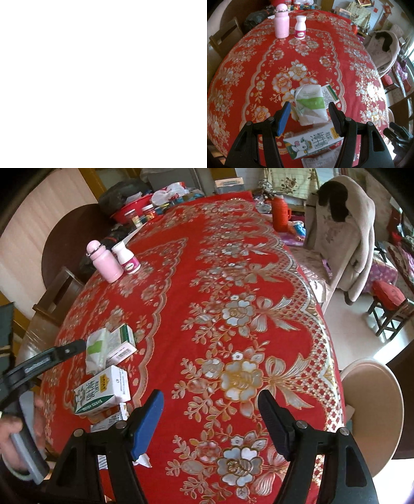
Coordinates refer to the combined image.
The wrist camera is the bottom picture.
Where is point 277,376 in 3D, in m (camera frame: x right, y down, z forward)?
(0.084, 0.030, 0.178)

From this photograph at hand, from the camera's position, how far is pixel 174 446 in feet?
0.556

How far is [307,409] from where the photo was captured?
150 millimetres

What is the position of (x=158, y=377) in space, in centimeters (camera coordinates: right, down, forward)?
(-7.1, 3.7, 22.0)

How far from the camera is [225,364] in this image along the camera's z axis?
20.3cm

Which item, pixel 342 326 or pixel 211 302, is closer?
pixel 211 302

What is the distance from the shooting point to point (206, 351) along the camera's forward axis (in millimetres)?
218

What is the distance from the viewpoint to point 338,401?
0.468 feet

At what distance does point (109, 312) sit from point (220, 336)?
304 mm

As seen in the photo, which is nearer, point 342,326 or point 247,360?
point 247,360

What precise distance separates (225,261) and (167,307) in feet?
0.542

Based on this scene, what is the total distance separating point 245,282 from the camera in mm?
263

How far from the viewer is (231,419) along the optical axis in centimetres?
17.0

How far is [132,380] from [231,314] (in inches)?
7.29

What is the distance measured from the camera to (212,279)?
28.8cm

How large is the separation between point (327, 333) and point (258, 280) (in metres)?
0.149

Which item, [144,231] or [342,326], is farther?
[342,326]
